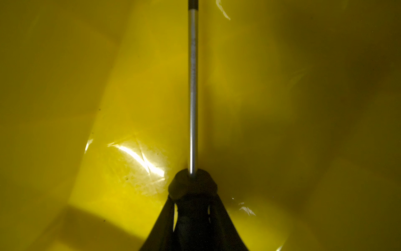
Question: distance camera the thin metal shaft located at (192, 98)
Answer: ~82 mm.

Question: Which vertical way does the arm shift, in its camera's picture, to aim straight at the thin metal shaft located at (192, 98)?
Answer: Up.

